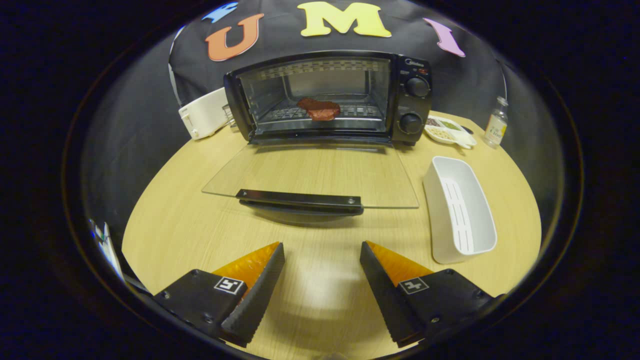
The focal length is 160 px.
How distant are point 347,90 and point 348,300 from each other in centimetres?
52.7

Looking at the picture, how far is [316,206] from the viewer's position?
0.502ft

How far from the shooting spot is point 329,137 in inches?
11.14

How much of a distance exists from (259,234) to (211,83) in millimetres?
855

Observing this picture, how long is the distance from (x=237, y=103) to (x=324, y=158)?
21.8 centimetres

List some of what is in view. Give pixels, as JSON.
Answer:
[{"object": "wire rack", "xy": [280, 113]}]

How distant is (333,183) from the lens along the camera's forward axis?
0.221 metres

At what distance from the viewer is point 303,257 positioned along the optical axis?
0.485 ft

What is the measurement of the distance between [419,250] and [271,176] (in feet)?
0.771

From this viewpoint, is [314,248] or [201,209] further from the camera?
[201,209]

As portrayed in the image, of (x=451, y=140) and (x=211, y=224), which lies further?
(x=451, y=140)

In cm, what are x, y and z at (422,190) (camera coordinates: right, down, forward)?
(14.0, 1.4, 20.0)

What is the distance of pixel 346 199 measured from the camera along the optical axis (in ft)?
0.496

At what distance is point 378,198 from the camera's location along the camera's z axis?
0.634 feet

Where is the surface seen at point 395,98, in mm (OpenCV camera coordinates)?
(112, -153, 204)

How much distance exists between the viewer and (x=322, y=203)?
151 mm

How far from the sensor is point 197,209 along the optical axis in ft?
0.651

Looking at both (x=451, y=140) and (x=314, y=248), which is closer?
(x=314, y=248)
